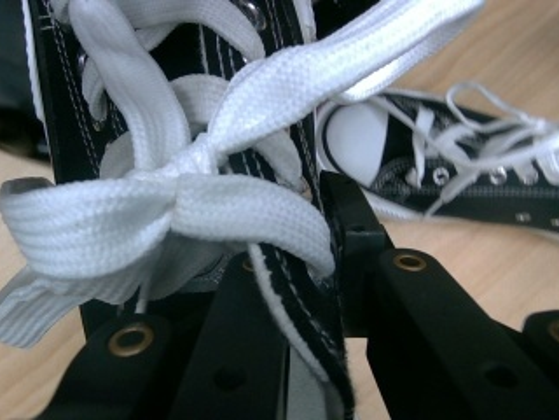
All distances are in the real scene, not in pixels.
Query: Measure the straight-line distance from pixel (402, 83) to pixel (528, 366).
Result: ~27.8 cm
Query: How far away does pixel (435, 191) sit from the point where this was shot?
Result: ~23.2 cm
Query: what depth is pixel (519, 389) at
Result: ~4.7 cm
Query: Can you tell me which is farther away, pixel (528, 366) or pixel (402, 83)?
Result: pixel (402, 83)
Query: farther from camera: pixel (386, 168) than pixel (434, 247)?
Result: no
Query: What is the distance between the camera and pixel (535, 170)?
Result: ~21.1 cm
